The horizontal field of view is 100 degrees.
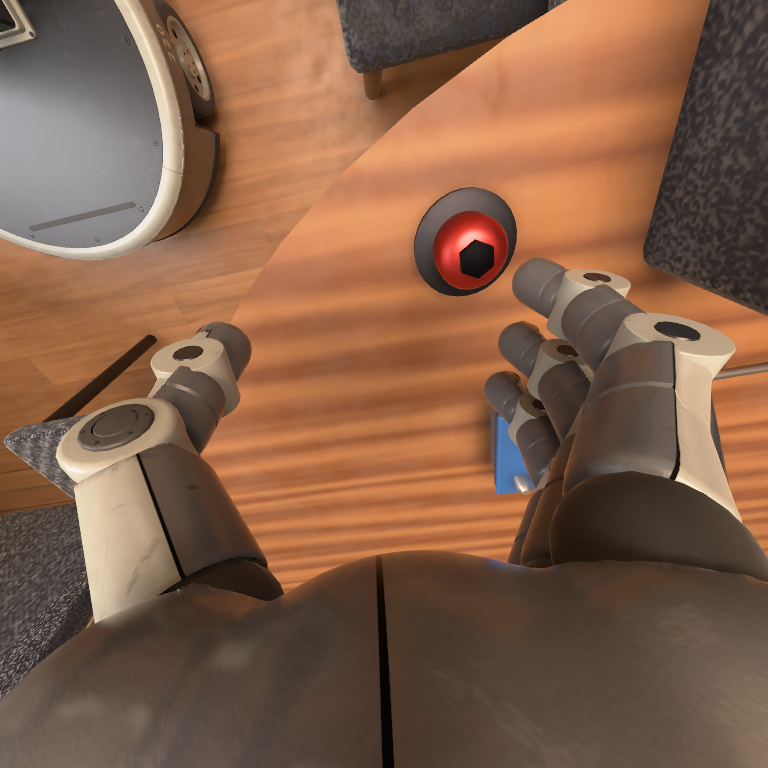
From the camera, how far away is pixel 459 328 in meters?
0.301

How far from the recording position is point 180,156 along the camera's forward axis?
0.627m

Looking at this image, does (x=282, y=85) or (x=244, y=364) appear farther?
(x=282, y=85)

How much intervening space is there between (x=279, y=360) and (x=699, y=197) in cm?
34.0

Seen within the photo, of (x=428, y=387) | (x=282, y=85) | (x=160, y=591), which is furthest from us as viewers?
(x=282, y=85)

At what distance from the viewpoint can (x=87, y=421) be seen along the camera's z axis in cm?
9.2

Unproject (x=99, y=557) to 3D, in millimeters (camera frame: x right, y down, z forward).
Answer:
(-58, 35, 65)

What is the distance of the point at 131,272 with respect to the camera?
0.995m

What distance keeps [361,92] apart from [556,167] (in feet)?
2.568

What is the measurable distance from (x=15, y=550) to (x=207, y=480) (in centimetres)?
106.9

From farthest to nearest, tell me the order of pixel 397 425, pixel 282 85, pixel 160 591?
pixel 282 85
pixel 397 425
pixel 160 591

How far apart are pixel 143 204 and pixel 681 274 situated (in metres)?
0.881

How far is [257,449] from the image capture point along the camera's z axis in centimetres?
38.9

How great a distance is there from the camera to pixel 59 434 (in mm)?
688

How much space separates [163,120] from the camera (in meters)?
0.586

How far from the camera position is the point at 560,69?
0.651ft

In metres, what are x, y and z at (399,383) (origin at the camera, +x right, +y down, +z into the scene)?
(0.016, -0.001, 0.337)

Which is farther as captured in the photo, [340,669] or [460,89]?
[460,89]

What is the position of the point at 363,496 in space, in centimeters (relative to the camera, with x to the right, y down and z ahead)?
(-2.9, 15.8, 45.1)

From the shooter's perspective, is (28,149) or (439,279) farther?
(28,149)

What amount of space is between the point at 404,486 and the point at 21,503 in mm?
2308

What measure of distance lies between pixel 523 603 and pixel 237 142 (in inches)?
42.47

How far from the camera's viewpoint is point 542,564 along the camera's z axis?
6.9 cm
